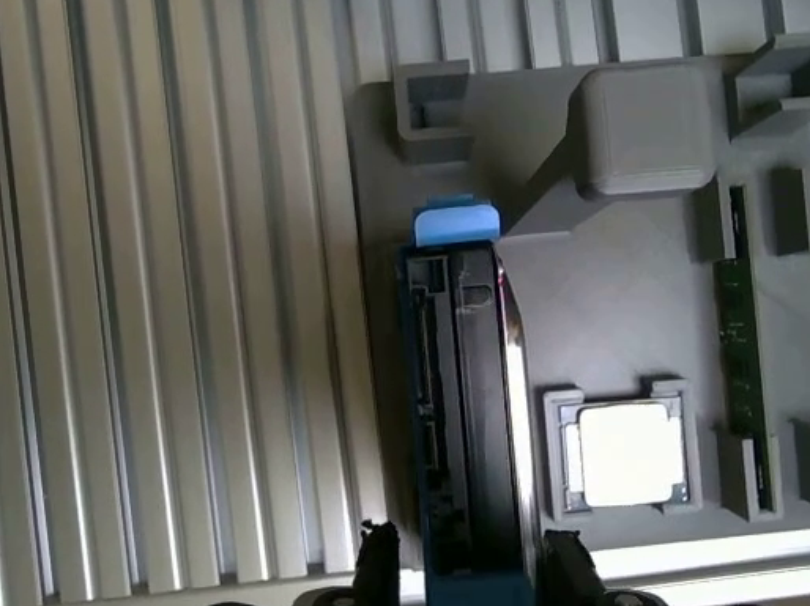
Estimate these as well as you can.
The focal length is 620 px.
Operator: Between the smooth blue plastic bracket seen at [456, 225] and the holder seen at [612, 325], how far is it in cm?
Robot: 17.6 cm
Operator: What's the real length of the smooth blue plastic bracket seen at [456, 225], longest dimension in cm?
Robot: 1.6 cm
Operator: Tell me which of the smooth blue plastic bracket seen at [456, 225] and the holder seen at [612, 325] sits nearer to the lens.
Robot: the smooth blue plastic bracket
